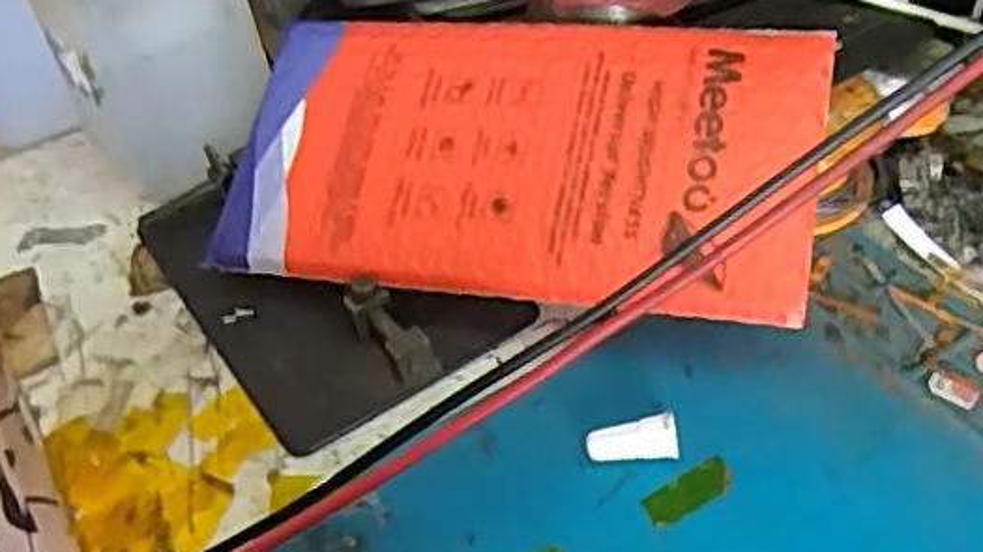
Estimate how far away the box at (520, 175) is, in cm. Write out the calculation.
Endpoints: (240, 155), (815, 211)
Actual size ≈ 16.4 cm
Size in the image = √((815 − 240)² + (211 − 155)²) = 578 px
Focal length ≈ 1070 px
Depth = focal length × actual size ÷ size in the image = 1070 × 16.4 ÷ 578 = 30.4 cm
